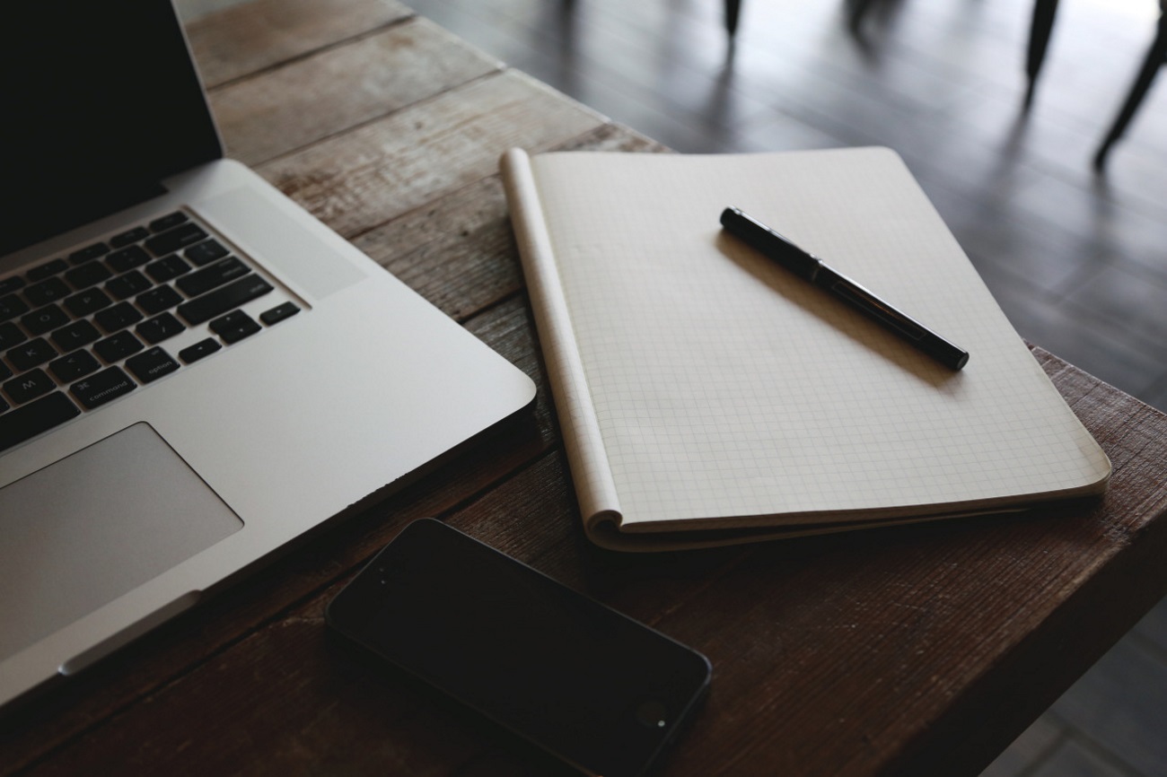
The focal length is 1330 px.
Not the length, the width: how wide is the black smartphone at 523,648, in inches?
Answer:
Roughly 2.0 inches.
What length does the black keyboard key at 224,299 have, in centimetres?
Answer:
Roughly 3.7 centimetres.
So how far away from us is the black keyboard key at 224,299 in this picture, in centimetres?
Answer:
Roughly 54.3 centimetres.
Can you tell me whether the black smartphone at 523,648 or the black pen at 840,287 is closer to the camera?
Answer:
The black smartphone.
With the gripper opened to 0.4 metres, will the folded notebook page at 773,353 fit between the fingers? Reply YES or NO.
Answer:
YES.
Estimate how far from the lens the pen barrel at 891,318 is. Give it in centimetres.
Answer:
Roughly 54.3 centimetres.
